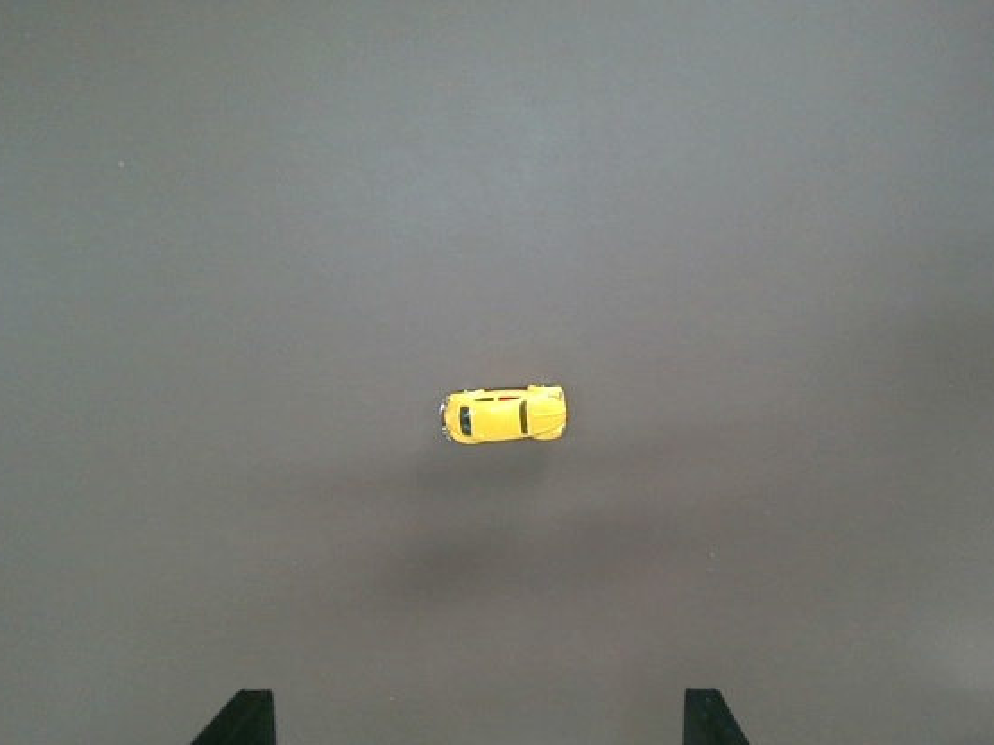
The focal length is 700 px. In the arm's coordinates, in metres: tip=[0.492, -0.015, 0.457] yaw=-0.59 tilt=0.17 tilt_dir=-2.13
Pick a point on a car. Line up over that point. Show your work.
Car: pixel (504, 412)
Spot straight below the gripper: (510, 374)
Gap right in the image ≈ -0.006 m
Gap up in the image ≈ -0.027 m
Image right, in the arm's axes = (cos(yaw), sin(yaw)) = (cos(-0.59), sin(-0.59)) = (0.831, -0.556)
Image up, in the arm's axes = (-sin(yaw), cos(yaw)) = (0.556, 0.831)
Move = gap right × image right + gap up × image up = -0.006 × (0.831, -0.556) + (-0.027) × (0.556, 0.831) = (-0.020, -0.019) m
New position = tip + move = (0.492, -0.015) + (-0.020, -0.019) = (0.472, -0.034) m
Length of the move = √((-0.020)² + (-0.019)²) = 0.028 m
Lined up already (within 0.02 m)? 0.028 ≥ 0.02, so no
